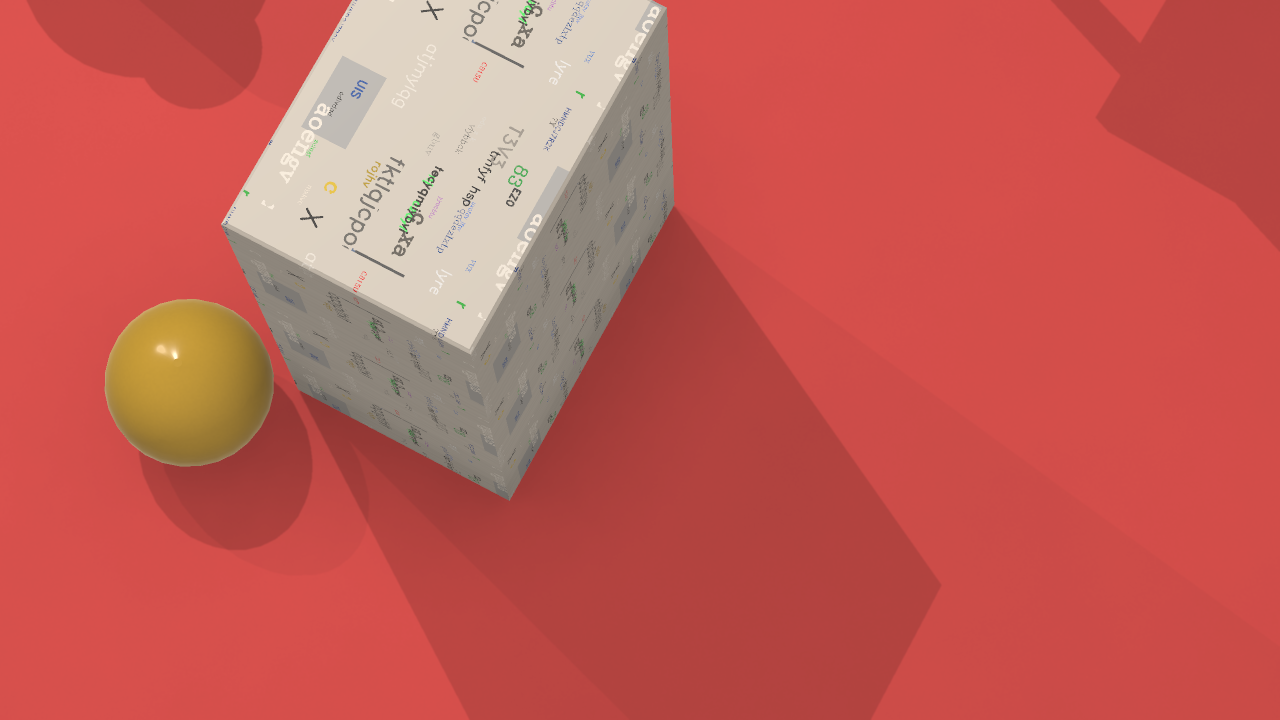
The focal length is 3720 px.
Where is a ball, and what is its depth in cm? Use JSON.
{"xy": [189, 382], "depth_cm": 92.6}
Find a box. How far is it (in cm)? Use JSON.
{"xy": [460, 215], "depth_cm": 81.5}
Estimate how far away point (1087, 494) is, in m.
0.958
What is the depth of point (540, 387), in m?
0.918
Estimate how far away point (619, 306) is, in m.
0.972
